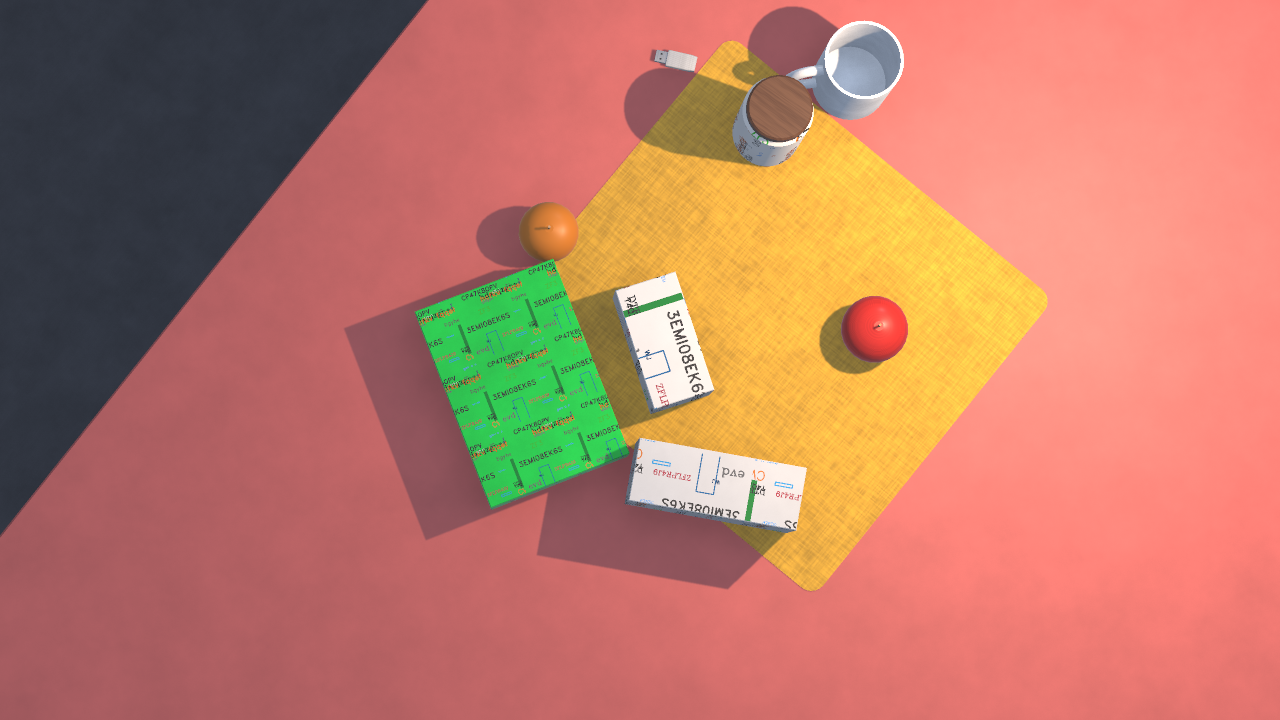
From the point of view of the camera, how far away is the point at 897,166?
8.754 feet

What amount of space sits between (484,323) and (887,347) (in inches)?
15.81

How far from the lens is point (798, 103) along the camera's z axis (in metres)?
2.52

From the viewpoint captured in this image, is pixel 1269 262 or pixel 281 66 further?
pixel 281 66

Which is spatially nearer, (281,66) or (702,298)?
(702,298)

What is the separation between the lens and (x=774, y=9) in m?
2.68

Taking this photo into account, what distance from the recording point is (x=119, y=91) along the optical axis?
11.226ft

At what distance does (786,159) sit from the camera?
2.65 metres

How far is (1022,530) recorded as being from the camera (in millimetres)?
2639

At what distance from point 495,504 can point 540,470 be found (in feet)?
0.18

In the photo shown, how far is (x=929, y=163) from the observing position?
2.67 meters

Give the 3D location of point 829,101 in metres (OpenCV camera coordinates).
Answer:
(0.191, -0.261, 2.627)

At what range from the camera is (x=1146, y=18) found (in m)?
2.70

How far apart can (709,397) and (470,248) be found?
0.936ft

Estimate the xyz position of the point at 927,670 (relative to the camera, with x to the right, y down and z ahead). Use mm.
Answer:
(290, 313, 2621)

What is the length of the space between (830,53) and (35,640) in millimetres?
996

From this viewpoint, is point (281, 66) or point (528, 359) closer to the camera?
point (528, 359)
